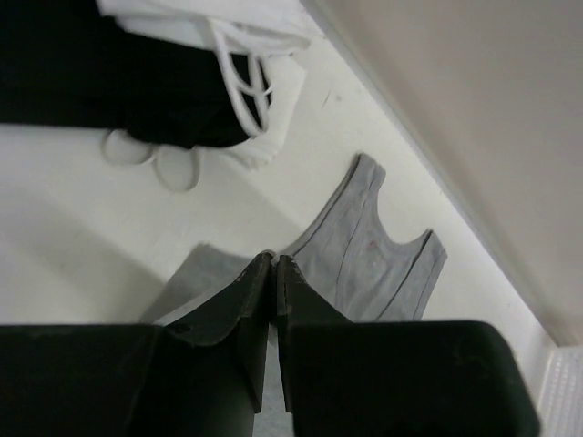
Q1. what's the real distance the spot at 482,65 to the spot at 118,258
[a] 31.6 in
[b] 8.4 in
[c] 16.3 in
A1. [c] 16.3 in

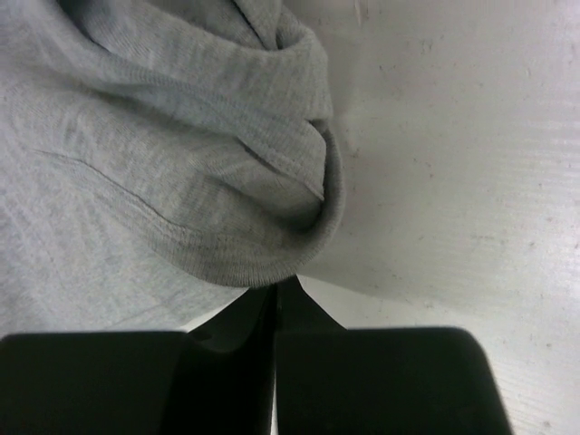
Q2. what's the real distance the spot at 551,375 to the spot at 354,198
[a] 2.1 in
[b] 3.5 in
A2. [b] 3.5 in

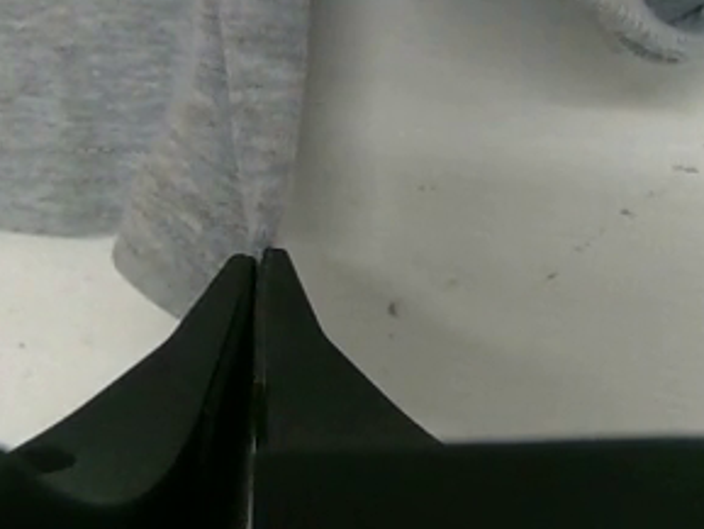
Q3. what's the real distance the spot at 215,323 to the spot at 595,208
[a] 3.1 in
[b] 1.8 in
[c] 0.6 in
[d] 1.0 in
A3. [a] 3.1 in

